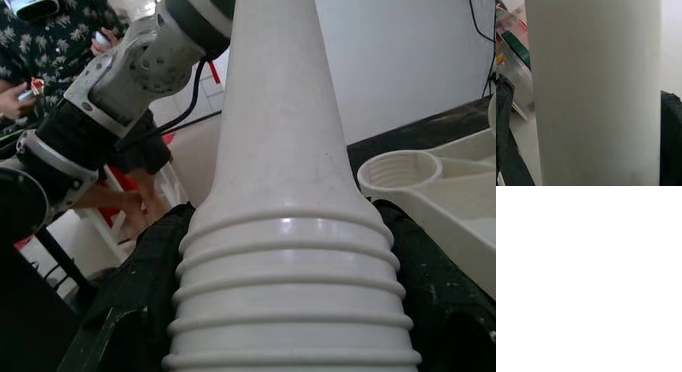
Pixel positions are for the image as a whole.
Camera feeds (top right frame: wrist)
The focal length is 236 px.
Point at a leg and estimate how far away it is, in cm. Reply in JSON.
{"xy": [593, 61], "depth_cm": 6.2}
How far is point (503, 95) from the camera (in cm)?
8.7
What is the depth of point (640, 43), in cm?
6.1
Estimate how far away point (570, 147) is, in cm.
6.7
